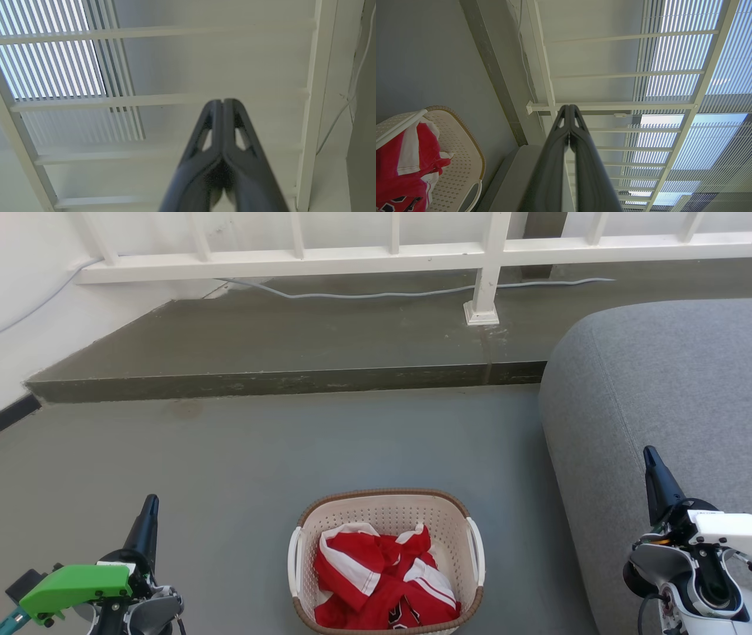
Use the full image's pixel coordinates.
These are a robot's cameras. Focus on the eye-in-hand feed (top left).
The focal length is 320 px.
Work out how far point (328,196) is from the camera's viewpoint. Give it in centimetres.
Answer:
Depth: 108.6 centimetres.
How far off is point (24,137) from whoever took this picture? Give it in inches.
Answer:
Approximately 39.4 inches.
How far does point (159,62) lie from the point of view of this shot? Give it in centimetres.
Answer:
108.8 centimetres from the camera.
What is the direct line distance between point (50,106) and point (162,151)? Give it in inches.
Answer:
The distance is about 13.6 inches.
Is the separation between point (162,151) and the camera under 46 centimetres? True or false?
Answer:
false
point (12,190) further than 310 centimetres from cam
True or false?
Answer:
false
